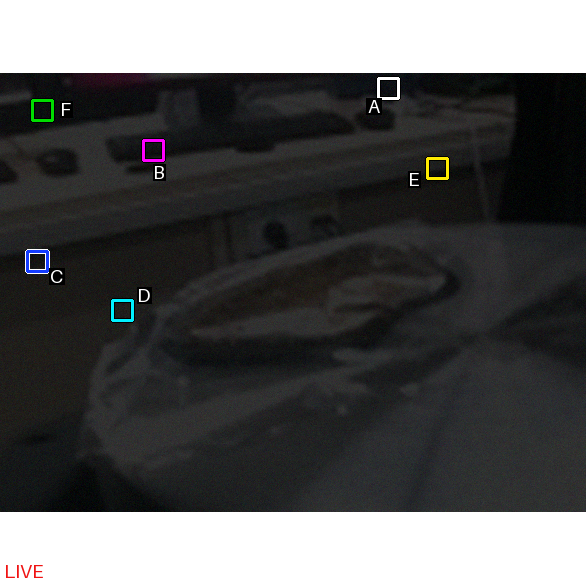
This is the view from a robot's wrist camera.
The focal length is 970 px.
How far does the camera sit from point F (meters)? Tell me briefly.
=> Roughly 1.91 m.
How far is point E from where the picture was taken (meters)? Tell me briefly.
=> I'd say 1.82 m.
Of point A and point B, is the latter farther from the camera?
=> no
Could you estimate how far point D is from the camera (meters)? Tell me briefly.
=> Depth: 1.64 m.
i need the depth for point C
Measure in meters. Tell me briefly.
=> About 1.57 m from the camera.
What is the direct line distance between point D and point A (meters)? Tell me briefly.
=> It's about 0.87 m.
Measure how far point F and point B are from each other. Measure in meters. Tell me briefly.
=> My estimate is 0.24 m.
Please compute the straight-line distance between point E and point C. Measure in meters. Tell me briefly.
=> approx 0.73 m
